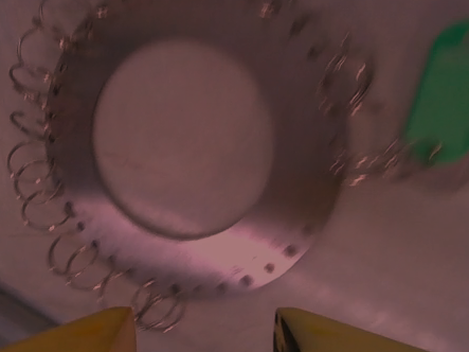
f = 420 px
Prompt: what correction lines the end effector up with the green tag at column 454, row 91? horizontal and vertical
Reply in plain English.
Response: Correction is 8.5 centimeters to the right and 3.5 centimeters up.

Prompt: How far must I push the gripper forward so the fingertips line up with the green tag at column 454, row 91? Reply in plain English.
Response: That'd be 7.0 centimeters.

